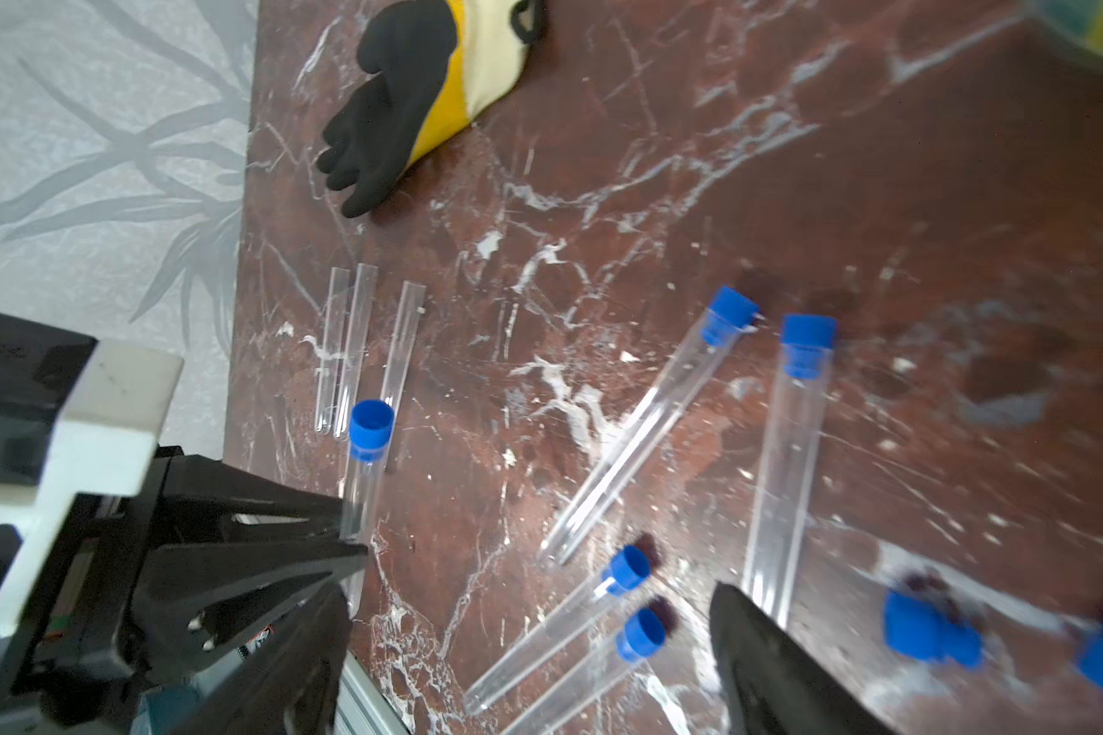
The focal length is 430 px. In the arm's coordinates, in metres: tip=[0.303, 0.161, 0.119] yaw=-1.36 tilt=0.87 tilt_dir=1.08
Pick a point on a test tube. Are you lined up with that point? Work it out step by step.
Test tube: at (709, 341)
Spot straight below the gripper: (708, 500)
Error right in the picture ≈ 0.006 m
Error up in the picture ≈ 0.061 m
Picture right, in the arm's axes = (cos(yaw), sin(yaw)) = (cos(-1.36), sin(-1.36)) = (0.209, -0.978)
Picture up, in the arm's axes = (-sin(yaw), cos(yaw)) = (0.978, 0.209)
Move = error right × picture right + error up × picture up = 0.006 × (0.209, -0.978) + 0.061 × (0.978, 0.209) = (0.061, 0.007) m
Goal = tip + move = (0.303, 0.161) + (0.061, 0.007) = (0.364, 0.168) m
Length of the move = √(0.061² + 0.007²) = 0.061 m
Lined up (within 0.02 m)? 0.061 ≥ 0.02, so no
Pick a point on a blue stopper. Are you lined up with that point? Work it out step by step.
Blue stopper: at (642, 636)
Spot straight below the gripper: (708, 500)
Error right in the picture ≈ -0.024 m
Error up in the picture ≈ -0.054 m
Picture right, in the arm's axes = (cos(yaw), sin(yaw)) = (cos(-1.36), sin(-1.36)) = (0.209, -0.978)
Picture up, in the arm's axes = (-sin(yaw), cos(yaw)) = (0.978, 0.209)
Move = error right × picture right + error up × picture up = -0.024 × (0.209, -0.978) + (-0.054) × (0.978, 0.209) = (-0.058, 0.012) m
Goal = tip + move = (0.303, 0.161) + (-0.058, 0.012) = (0.245, 0.173) m
Length of the move = √((-0.058)² + 0.012²) = 0.059 m
Lined up (within 0.02 m)? 0.059 ≥ 0.02, so no
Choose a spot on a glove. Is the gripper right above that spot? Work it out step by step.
Glove: at (444, 49)
Spot straight below the gripper: (708, 500)
Error right in the picture ≈ -0.157 m
Error up in the picture ≈ 0.248 m
Picture right, in the arm's axes = (cos(yaw), sin(yaw)) = (cos(-1.36), sin(-1.36)) = (0.209, -0.978)
Picture up, in the arm's axes = (-sin(yaw), cos(yaw)) = (0.978, 0.209)
Move = error right × picture right + error up × picture up = -0.157 × (0.209, -0.978) + 0.248 × (0.978, 0.209) = (0.210, 0.205) m
Goal = tip + move = (0.303, 0.161) + (0.210, 0.205) = (0.513, 0.366) m
Length of the move = √(0.210² + 0.205²) = 0.293 m
Lined up (within 0.02 m)? 0.293 ≥ 0.02, so no
